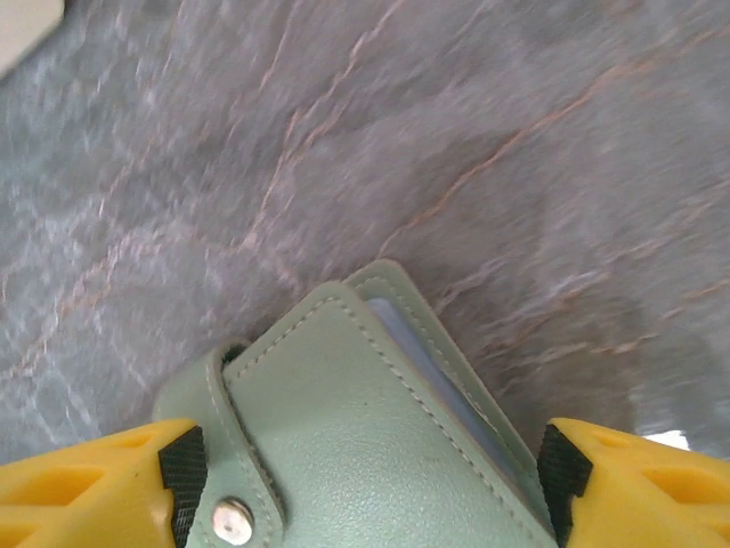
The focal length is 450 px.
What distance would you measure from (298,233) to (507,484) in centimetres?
6.7

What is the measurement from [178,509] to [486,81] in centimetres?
10.2

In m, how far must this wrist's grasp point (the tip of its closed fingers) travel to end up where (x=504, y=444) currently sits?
0.03

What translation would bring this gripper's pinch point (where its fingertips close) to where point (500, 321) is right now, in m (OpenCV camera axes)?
(0.028, -0.024, 0.005)

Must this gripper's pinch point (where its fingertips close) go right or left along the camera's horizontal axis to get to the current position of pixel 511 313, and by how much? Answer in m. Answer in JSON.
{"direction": "right", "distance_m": 0.031}

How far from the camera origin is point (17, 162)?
0.12 meters

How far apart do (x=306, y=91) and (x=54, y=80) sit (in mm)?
67

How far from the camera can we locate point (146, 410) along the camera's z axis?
12.5 centimetres

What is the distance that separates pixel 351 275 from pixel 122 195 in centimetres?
6.4

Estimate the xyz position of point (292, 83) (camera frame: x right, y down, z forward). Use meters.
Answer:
(-0.017, -0.041, 0.098)

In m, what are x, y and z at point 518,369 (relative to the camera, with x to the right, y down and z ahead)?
(0.033, 0.022, 0.099)

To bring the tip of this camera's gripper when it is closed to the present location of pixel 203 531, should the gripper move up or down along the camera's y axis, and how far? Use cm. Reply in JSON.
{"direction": "down", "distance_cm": 2.1}

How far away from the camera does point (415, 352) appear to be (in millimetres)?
92

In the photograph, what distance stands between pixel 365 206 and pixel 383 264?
1.4 cm

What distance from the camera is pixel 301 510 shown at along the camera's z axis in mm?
89

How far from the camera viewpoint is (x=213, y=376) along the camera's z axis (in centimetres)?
9.7

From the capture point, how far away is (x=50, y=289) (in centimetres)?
12.4

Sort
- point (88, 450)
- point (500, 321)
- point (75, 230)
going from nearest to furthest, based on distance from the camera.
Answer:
point (88, 450), point (500, 321), point (75, 230)

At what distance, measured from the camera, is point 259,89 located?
0.10 meters

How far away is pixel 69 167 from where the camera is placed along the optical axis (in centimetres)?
11.5

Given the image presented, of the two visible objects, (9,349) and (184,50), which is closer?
(184,50)

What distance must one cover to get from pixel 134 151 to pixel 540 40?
0.10m

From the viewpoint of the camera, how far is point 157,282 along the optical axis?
0.380ft

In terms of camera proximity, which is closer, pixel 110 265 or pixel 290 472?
pixel 290 472

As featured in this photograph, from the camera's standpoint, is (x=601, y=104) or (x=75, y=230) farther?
(x=75, y=230)

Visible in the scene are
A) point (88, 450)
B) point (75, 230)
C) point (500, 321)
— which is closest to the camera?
point (88, 450)

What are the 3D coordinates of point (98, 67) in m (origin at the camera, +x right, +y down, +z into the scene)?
(-0.066, -0.049, 0.108)
